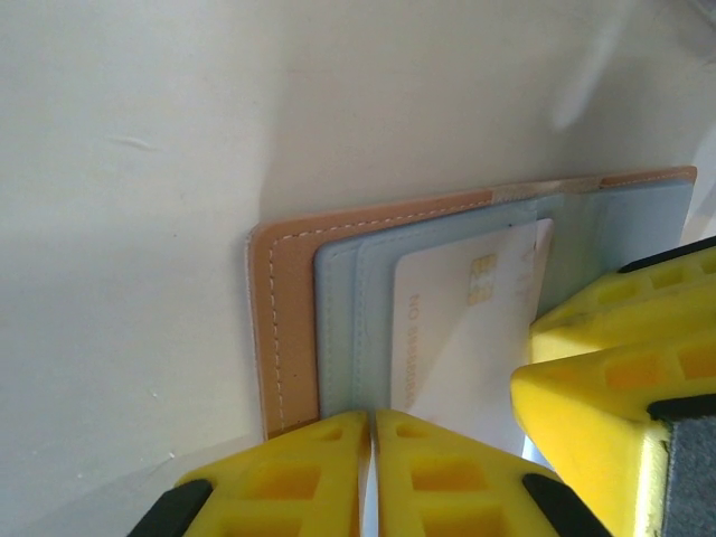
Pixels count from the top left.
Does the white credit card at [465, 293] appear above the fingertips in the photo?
yes
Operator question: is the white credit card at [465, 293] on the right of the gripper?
yes
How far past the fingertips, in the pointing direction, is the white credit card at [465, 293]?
21 mm
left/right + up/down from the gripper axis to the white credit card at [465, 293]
right: 23 mm, up: 22 mm
